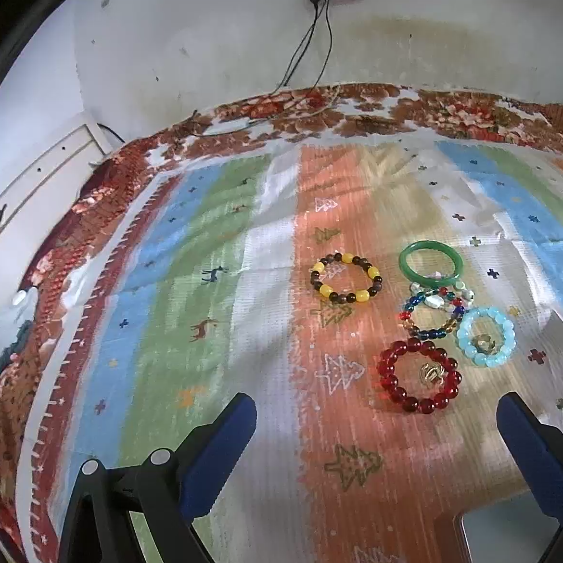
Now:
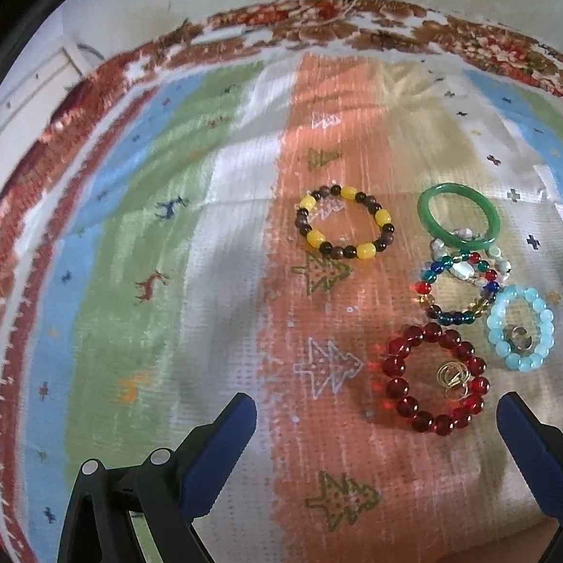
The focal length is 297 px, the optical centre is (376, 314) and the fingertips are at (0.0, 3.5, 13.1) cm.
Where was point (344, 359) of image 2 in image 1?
[351, 366]
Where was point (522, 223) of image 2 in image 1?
[483, 261]
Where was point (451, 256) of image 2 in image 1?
[424, 292]
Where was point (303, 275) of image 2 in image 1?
[319, 315]
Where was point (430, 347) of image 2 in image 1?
[413, 355]
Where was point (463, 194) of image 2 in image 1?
[433, 248]
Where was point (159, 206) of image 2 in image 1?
[205, 273]
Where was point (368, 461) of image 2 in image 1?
[372, 435]
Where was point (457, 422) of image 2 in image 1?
[438, 403]
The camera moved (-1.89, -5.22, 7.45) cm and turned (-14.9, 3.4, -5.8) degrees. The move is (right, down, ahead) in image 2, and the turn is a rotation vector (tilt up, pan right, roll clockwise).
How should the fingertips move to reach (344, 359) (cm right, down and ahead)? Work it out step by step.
Match in image 1: (351, 366)
Lens distortion: small
Corrected for the turn = (351, 366) rotated by (14.9, -3.4, 5.8) degrees = (332, 285)
Shift in y = 285 - 359 = -74 px
Pixels from centre = 285 - 314 = -29 px
Depth = (focal length · move down - pixels from centre · move ahead) / shift = (297 · (-5.22) - (-29) · 7.45) / (-74) = (-1550.34 - (-216.05)) / (-74) = -1334.29 / (-74) = 18.0 cm
Right of the camera = (x - centre x) · depth / focal length = (344 - 376) · 18.0 / 297 = -1.9 cm
Down from the camera = (y - centre y) · depth / focal length = (359 - 314) · 18.0 / 297 = 2.7 cm
Offset = (right, down, depth) - fingertips = (-1.9, 2.7, 18.0) - (0.0, 3.5, 13.1) = (-1.9, -0.8, 4.9) cm
Between the fingers? no
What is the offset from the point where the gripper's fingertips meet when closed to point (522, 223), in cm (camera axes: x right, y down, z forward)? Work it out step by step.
Match in image 1: (483, 261)
Lens distortion: too large to triangulate
Depth ≈ 25.1 cm
Right of the camera ≈ 14.0 cm
Down from the camera ≈ -8.8 cm
Offset = (right, down, depth) - fingertips = (14.0, -8.8, 25.1) - (0.0, 3.5, 13.1) = (14.0, -12.3, 12.0) cm
Between the fingers? no
